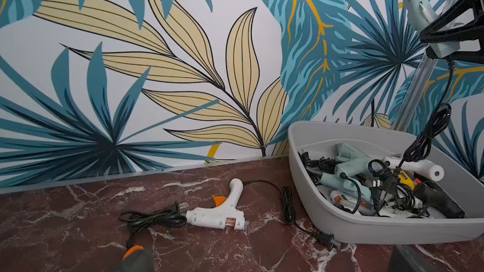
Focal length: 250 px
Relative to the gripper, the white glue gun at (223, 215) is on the left.
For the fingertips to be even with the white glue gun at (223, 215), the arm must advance 26.4 cm.
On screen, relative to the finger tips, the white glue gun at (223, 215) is higher.
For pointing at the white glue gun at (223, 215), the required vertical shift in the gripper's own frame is down.
